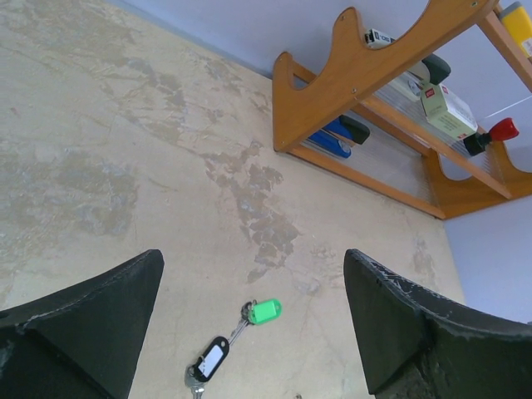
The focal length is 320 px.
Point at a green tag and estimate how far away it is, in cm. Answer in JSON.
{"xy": [267, 311], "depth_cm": 38.4}
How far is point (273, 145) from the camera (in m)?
0.494
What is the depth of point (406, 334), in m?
0.084
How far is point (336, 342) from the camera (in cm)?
43.8
